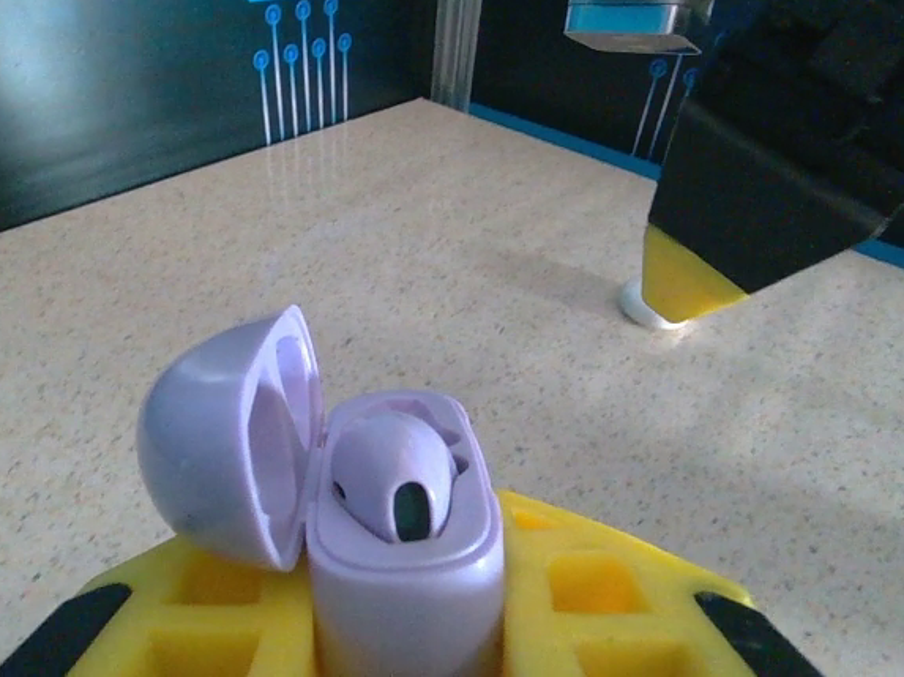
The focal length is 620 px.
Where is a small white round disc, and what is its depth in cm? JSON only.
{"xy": [628, 305], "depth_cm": 42.8}
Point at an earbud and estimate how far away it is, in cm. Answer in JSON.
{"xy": [393, 464], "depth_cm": 6.0}
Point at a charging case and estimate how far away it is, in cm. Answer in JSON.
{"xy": [235, 444], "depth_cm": 5.6}
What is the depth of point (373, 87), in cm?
72.5
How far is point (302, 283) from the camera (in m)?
0.445
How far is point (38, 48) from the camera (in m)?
0.451
